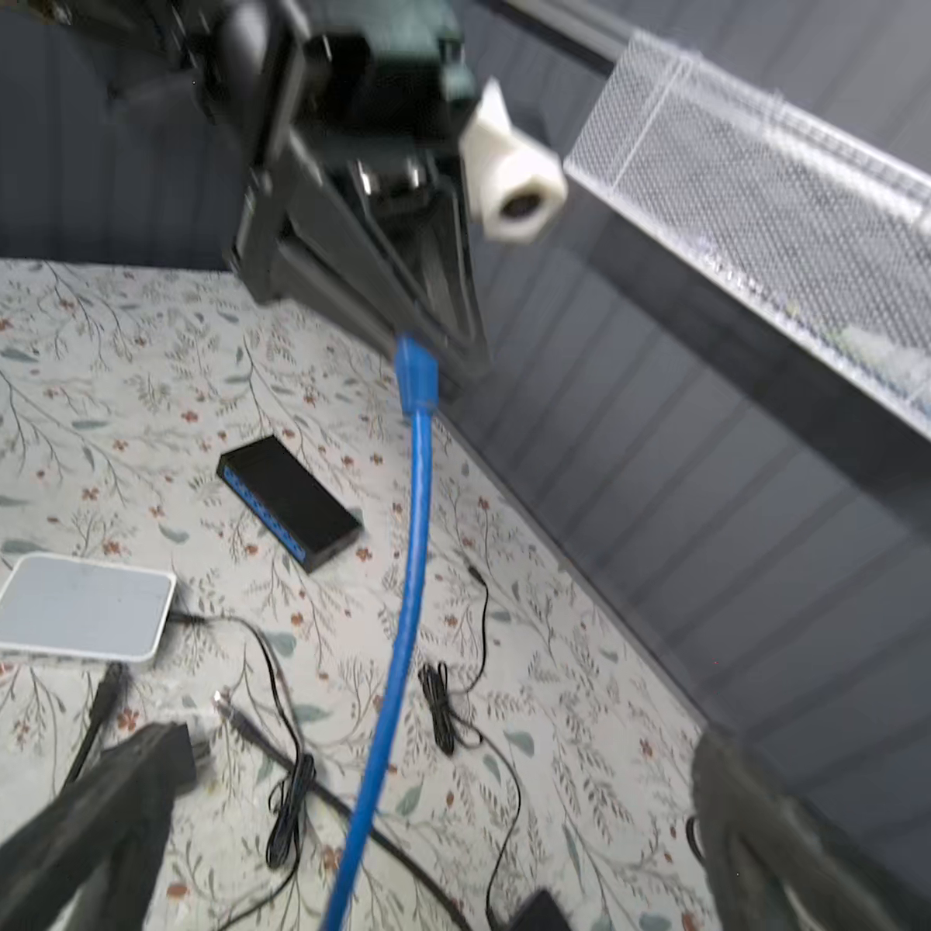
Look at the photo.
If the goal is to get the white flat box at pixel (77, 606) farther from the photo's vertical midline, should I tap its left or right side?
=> right
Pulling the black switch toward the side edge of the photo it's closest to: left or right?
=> left
